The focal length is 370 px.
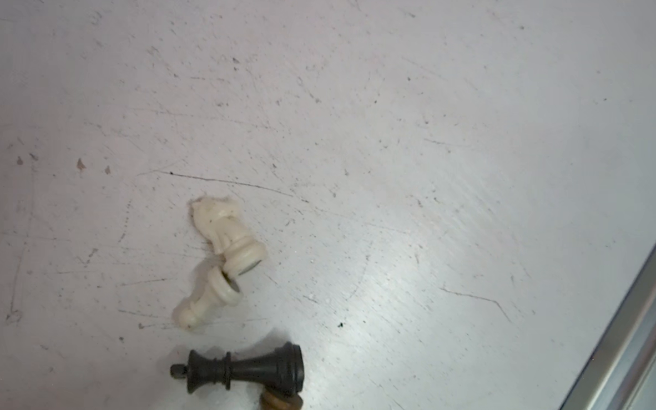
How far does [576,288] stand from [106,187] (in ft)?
0.687

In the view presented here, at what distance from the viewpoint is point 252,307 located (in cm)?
14.0

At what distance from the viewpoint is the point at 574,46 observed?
203 mm

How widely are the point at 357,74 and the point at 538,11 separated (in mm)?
98

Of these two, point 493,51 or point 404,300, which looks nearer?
point 404,300

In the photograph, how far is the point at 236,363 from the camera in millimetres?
127

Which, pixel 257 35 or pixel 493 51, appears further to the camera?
pixel 493 51

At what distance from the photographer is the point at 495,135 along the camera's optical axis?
18.4 cm

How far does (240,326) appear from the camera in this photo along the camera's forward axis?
138 mm

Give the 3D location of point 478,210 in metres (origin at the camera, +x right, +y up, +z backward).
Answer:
(0.065, -0.003, -0.176)

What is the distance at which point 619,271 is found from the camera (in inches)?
7.73

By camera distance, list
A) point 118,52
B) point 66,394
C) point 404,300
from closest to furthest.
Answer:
point 66,394, point 118,52, point 404,300

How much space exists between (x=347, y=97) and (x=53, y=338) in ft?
0.470

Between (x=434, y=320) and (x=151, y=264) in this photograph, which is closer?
(x=151, y=264)

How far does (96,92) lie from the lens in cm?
13.2

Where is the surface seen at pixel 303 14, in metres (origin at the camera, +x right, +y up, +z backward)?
(-0.011, 0.074, -0.162)

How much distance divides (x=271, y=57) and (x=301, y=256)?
3.02 inches

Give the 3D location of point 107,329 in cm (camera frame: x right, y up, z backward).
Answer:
(-8.0, -4.2, -12.3)

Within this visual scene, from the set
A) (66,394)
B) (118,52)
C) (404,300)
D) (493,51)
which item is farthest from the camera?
(493,51)

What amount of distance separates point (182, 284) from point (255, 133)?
0.063 metres

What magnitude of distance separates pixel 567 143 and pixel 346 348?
14.0cm

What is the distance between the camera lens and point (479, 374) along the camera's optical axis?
16.7 centimetres

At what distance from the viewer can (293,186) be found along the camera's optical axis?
15.1 cm
